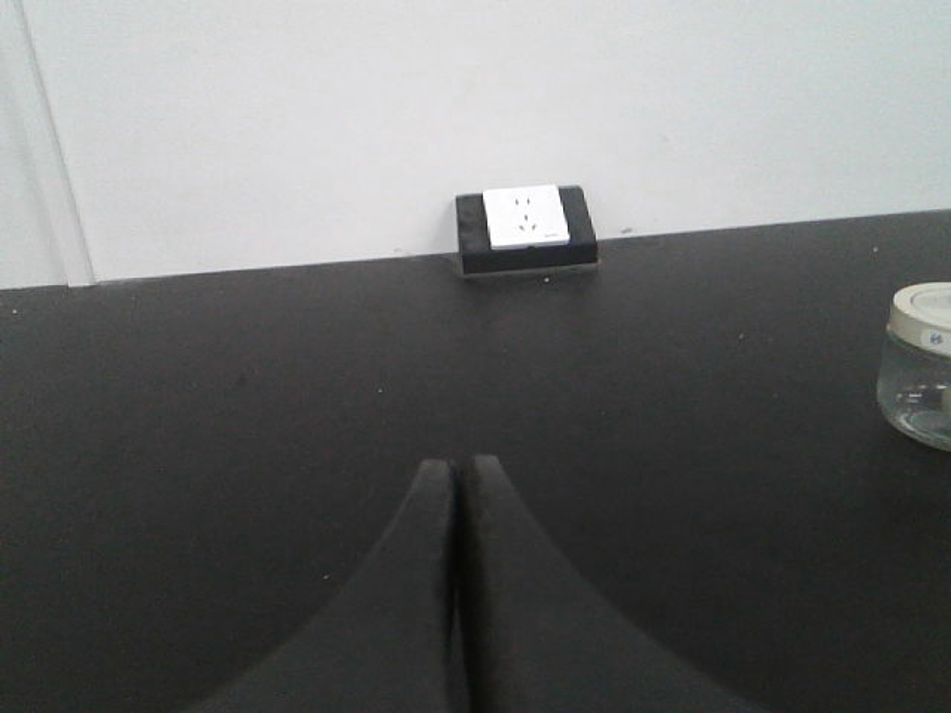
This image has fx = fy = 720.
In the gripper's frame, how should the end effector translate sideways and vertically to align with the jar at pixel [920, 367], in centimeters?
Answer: right 26.0 centimeters; down 10.3 centimeters
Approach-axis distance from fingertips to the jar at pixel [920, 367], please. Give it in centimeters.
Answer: approx. 26.8 centimeters
